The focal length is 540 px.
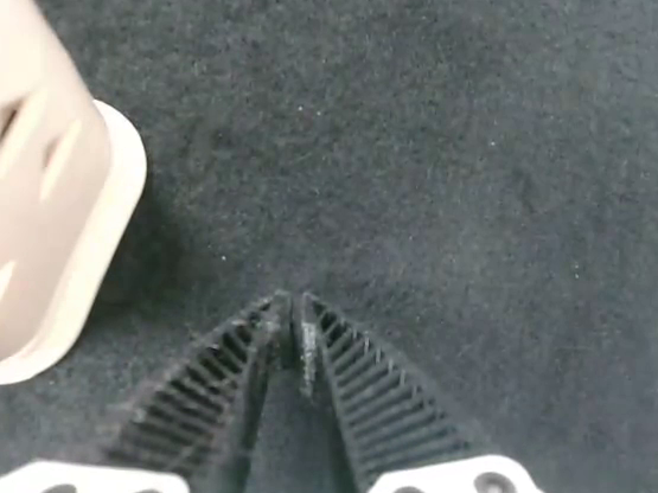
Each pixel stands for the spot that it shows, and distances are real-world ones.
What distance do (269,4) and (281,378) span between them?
0.093m

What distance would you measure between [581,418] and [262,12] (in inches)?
5.08

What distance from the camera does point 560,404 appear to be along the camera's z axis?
135mm

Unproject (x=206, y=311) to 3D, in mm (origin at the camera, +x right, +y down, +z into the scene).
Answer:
(-29, 15, 129)

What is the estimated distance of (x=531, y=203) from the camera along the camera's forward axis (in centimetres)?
13.7

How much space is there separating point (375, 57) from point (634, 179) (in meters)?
0.075

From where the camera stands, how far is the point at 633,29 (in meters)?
0.148

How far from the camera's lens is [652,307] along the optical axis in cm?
13.9

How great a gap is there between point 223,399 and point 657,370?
11.0 cm

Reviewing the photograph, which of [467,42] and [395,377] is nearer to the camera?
[395,377]

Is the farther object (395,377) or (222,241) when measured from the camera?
(222,241)

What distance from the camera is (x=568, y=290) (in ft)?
0.449

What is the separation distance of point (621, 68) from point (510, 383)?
90 mm

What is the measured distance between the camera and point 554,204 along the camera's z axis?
13.8cm

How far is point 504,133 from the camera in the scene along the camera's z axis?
138 millimetres

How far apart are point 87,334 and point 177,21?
0.078 m

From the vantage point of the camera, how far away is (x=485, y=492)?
7.7 centimetres

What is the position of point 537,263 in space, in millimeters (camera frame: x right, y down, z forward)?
(52, 4, 136)

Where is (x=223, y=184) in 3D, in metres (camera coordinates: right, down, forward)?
(-0.026, -0.015, 0.130)

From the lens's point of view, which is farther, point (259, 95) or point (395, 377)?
point (259, 95)

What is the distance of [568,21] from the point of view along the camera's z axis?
0.479 ft
